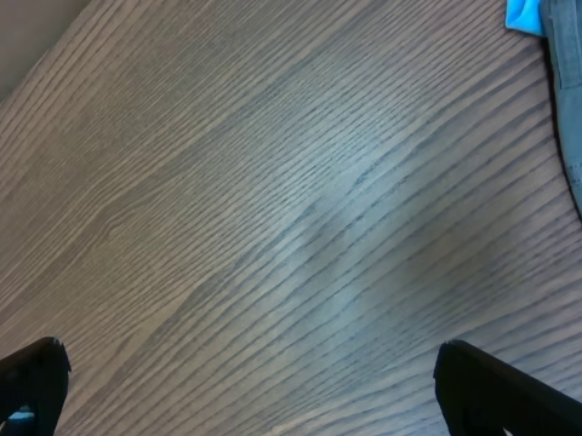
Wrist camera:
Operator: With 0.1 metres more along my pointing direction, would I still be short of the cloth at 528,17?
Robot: yes
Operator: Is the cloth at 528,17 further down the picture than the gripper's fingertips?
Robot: No.
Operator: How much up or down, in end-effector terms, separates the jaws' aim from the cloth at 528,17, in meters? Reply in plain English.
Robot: Go 0.082 metres up.
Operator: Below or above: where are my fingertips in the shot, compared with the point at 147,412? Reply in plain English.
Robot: The fingertips appear above the point at 147,412 in the shot.
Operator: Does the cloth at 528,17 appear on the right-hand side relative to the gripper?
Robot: yes
